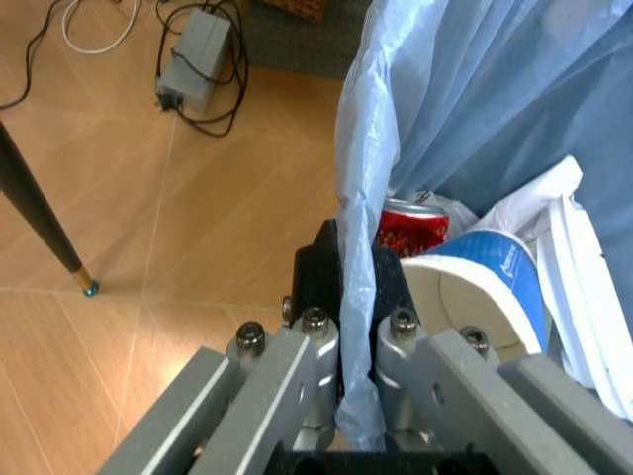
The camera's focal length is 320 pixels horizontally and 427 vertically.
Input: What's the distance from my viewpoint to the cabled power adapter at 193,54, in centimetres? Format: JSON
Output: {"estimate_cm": 95.3}
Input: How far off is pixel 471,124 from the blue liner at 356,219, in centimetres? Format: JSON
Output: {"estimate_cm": 11.9}
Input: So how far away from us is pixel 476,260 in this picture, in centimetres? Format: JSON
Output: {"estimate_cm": 12.1}
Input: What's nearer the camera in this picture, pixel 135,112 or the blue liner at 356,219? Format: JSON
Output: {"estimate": "blue liner at 356,219"}
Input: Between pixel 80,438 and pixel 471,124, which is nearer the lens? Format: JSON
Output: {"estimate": "pixel 471,124"}
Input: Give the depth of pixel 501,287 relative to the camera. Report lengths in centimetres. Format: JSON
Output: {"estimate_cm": 10.4}
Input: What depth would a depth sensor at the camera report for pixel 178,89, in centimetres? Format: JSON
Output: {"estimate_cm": 91.9}
